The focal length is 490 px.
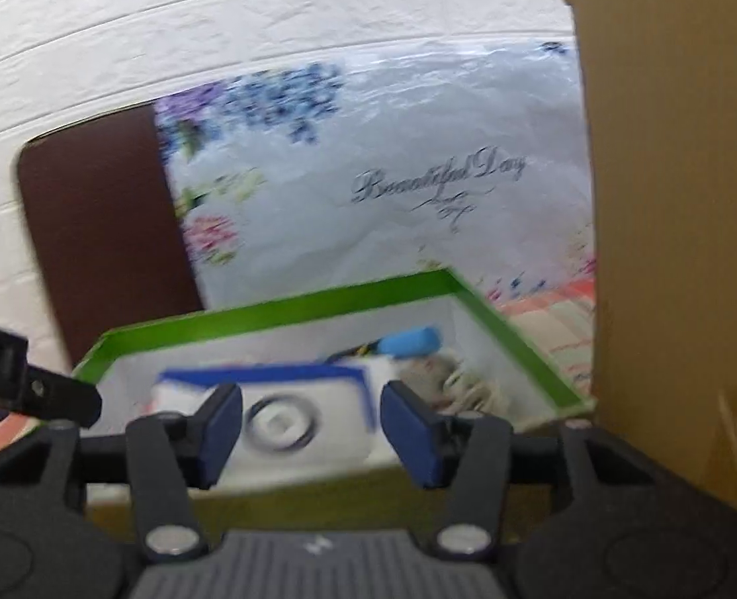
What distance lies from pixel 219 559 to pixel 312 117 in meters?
0.406

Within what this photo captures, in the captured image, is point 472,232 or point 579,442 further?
point 472,232

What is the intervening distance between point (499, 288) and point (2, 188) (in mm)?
520

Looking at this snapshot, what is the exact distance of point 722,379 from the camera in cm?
13.6

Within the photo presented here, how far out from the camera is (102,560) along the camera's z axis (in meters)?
0.047

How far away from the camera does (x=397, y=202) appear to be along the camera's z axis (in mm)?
442

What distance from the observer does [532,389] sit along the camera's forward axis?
0.244 meters

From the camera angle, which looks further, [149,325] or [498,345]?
[149,325]

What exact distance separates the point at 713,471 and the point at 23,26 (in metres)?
0.613

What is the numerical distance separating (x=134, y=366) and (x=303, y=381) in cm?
20.2

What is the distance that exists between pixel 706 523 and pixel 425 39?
0.466m

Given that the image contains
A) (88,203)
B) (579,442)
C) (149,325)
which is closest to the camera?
(579,442)

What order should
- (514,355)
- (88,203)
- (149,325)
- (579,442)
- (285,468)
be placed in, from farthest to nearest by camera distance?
(88,203) → (149,325) → (514,355) → (285,468) → (579,442)

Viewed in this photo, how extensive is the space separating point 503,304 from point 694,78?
37.1cm

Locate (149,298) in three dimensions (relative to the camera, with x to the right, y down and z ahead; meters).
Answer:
(-0.205, 0.000, 0.433)

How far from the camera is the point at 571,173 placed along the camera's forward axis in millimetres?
462

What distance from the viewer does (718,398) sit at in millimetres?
138

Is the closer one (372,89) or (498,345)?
(498,345)

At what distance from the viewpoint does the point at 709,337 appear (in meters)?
0.144

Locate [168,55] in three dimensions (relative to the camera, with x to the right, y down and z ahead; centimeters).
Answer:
(-18.2, -22.6, 39.1)

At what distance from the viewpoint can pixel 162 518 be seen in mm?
59

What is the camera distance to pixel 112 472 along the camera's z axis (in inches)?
3.17

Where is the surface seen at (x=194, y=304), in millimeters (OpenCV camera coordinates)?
(-161, 6, 440)
